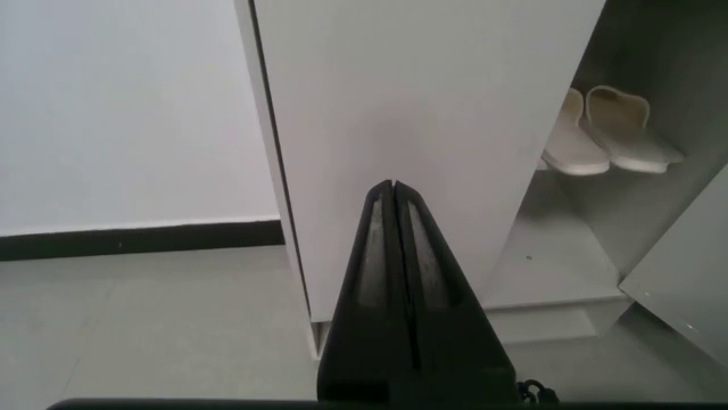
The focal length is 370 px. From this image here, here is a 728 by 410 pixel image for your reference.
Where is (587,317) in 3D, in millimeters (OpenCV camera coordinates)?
(473, 225, 766)

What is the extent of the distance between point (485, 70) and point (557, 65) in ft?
0.217

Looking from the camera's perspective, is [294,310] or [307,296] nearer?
[307,296]

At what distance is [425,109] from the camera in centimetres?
34.6

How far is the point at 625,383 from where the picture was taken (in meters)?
0.697

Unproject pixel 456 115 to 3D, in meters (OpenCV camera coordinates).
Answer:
(0.091, -0.090, 0.354)

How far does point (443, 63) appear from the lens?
0.316 metres

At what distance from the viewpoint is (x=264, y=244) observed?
897 mm

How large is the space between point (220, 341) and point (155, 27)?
1.897 feet

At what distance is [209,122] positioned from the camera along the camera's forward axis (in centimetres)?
68.1

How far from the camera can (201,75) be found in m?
0.621

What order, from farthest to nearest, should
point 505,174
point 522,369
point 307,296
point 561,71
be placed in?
point 522,369 > point 307,296 > point 505,174 > point 561,71

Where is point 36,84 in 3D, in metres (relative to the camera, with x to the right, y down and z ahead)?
(-0.539, -0.207, 0.615)

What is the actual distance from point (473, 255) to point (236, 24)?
0.487m

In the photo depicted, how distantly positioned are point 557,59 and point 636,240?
0.467 meters

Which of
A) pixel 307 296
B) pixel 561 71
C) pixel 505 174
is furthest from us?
pixel 307 296

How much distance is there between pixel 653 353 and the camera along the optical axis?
73.3 centimetres

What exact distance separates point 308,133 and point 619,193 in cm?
60.7

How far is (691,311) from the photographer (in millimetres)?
550

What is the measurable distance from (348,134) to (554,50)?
19.4 centimetres

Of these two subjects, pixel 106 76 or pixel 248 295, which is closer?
pixel 106 76

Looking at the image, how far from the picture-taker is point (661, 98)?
568 mm

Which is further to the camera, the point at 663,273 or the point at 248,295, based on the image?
the point at 248,295
